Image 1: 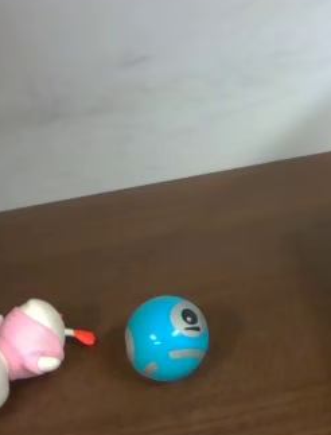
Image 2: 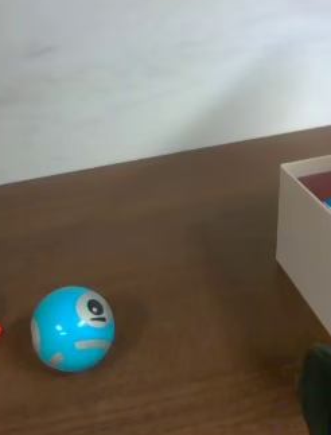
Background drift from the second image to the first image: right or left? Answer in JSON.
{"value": "right"}

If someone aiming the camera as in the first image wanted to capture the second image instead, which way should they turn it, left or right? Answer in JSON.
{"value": "right"}

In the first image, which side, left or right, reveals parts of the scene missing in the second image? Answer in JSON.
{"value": "left"}

